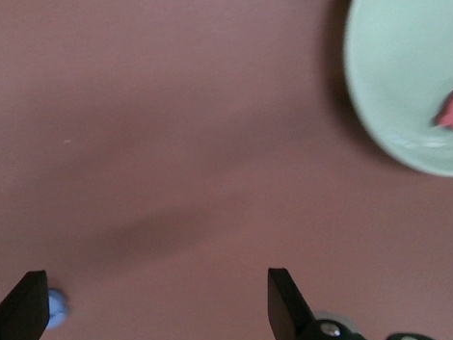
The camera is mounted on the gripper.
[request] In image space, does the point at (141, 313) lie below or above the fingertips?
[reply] In the image, the point at (141, 313) is below the fingertips.
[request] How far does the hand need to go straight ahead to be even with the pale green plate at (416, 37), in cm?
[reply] Approximately 10.9 cm.
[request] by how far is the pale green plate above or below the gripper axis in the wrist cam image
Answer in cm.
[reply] Go 12.0 cm up.
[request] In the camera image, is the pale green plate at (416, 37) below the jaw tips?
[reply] No.
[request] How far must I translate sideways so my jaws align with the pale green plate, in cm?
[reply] I'd say 17.6 cm to the right.
